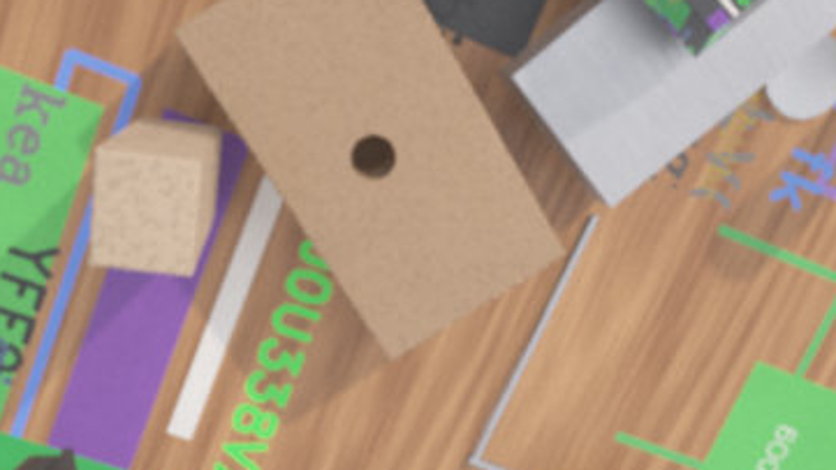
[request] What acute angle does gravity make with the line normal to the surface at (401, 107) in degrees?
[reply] 0
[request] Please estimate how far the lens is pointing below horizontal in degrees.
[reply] 76
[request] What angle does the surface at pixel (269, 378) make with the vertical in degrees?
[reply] 90
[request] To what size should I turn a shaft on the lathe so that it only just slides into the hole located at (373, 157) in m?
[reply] 0.011
